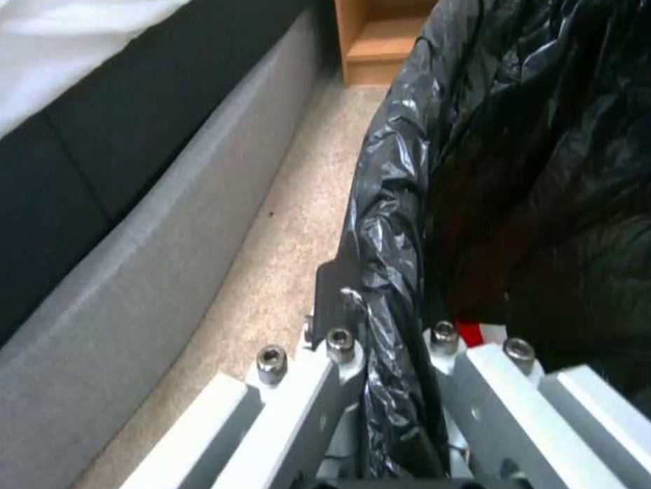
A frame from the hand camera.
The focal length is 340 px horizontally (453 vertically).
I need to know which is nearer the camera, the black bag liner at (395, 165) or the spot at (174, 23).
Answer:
black bag liner at (395, 165)
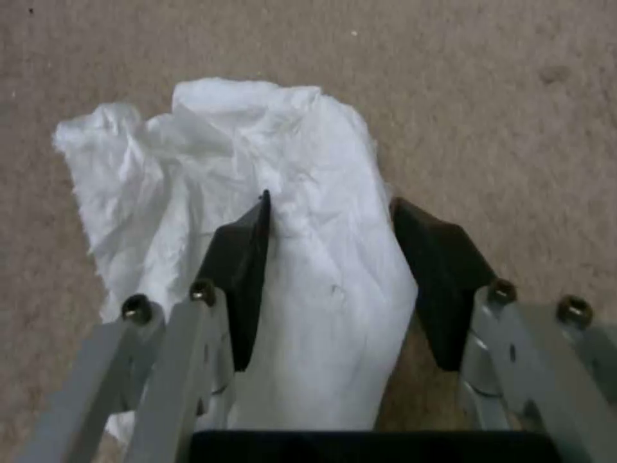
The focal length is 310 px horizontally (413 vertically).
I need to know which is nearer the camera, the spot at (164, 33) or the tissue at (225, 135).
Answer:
tissue at (225, 135)
